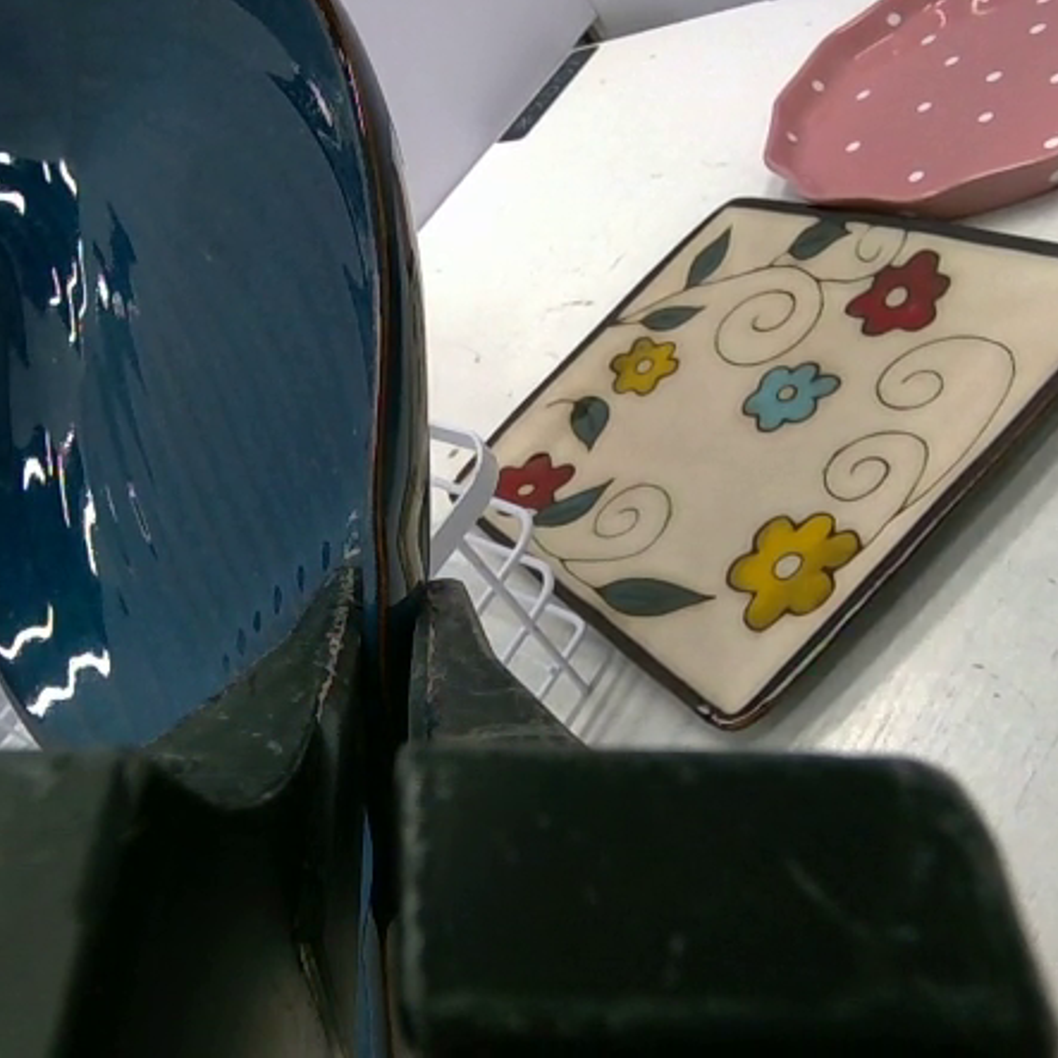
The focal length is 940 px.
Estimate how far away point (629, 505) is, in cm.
39.3
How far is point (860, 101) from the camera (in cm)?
46.9
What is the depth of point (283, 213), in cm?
16.1
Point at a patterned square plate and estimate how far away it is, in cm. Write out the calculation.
Pixel: (748, 447)
Endpoints: (588, 616), (959, 227)
Span in pixels = √((959 − 588)² + (616 − 227)²) = 538 px
Real span ≈ 21.0 cm
Distance = focal length × real span ÷ span in pixels = 940 × 21.0 ÷ 538 = 36.7 cm
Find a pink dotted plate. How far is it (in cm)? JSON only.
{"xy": [1044, 48], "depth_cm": 41.1}
